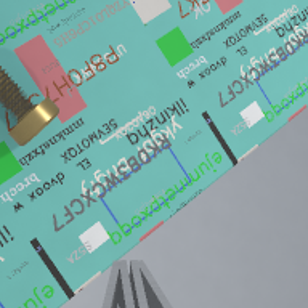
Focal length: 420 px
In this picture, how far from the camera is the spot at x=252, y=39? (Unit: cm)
38.8 centimeters
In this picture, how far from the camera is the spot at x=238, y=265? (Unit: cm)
121.1 centimeters
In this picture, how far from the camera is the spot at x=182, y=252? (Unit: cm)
114.2 centimeters
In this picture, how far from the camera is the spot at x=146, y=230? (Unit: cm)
33.7 centimeters
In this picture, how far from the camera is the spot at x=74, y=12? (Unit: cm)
32.0 centimeters
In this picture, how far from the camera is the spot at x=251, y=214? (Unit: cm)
123.8 centimeters
